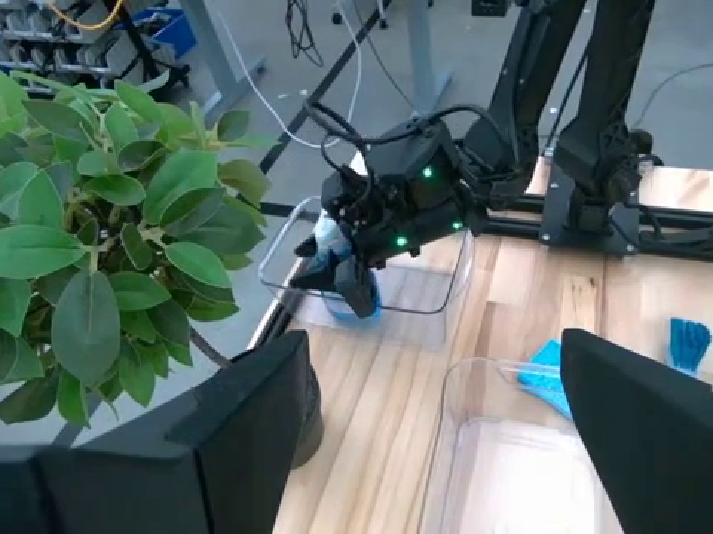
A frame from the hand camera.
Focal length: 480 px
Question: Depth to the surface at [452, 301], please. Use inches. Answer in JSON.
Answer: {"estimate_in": 21.9}

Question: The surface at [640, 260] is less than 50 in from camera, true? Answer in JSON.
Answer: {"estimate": true}

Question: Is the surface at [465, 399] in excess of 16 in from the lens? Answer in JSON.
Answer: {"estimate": true}

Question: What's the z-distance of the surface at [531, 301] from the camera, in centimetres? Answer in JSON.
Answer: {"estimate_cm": 59.8}

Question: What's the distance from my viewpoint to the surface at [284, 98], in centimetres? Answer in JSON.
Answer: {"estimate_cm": 275.1}

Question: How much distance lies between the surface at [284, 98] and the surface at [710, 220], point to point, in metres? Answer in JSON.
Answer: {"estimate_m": 2.487}

